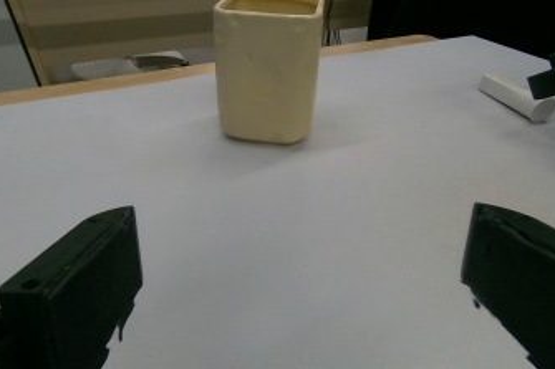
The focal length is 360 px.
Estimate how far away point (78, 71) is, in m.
1.714
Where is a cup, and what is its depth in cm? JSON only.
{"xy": [267, 30], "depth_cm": 25.8}
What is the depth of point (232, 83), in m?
0.290
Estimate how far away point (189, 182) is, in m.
0.284
